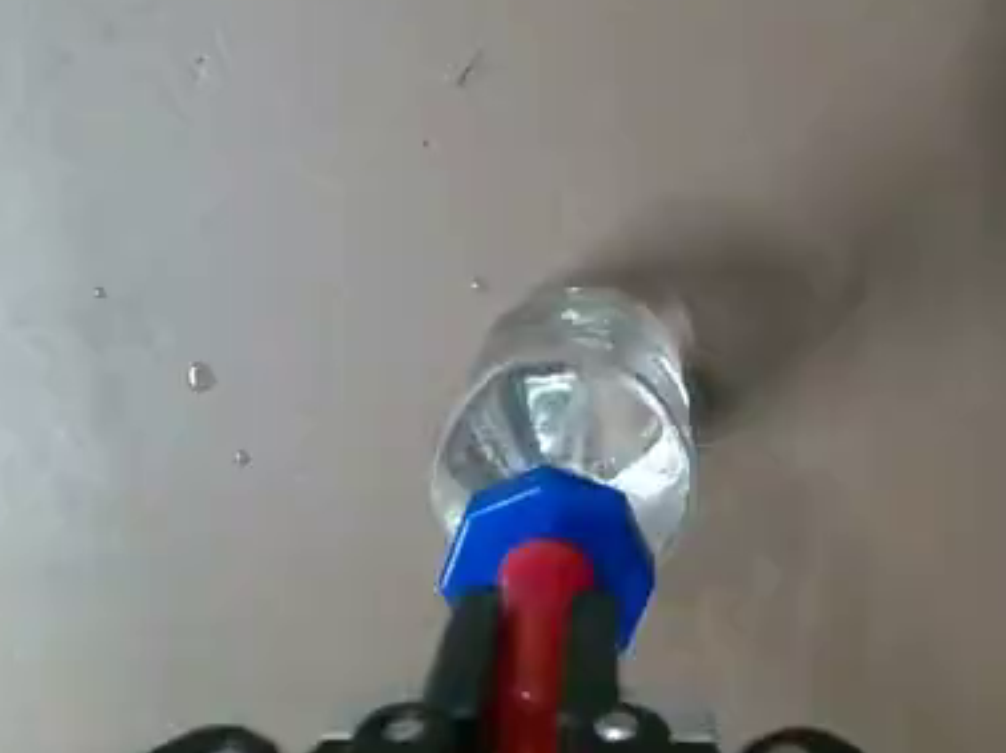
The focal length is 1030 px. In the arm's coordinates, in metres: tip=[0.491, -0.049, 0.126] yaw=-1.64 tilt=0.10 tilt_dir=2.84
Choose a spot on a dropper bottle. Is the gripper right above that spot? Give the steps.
Dropper bottle: pixel (570, 427)
Going straight down, the gripper lands at: (577, 383)
Error right in the image ≈ 0.002 m
Error up in the image ≈ 0.013 m (measured in the arm's xy plane; from this camera angle, the point appears below the landing spot)
Image right, in the arm's axes = (cos(yaw), sin(yaw)) = (cos(-1.64), sin(-1.64)) = (-0.069, -0.998)
Image up, in the arm's axes = (-sin(yaw), cos(yaw)) = (0.998, -0.069)
Move = error right × image right + error up × image up = 0.002 × (-0.069, -0.998) + 0.013 × (0.998, -0.069) = (0.013, -0.003) m
Goal = tip + move = (0.491, -0.049) + (0.013, -0.003) = (0.504, -0.052) m
Distance to move = √(0.013² + (-0.003)²) = 0.013 m
Lined up (within 0.02 m)? 0.013 < 0.02, so yes
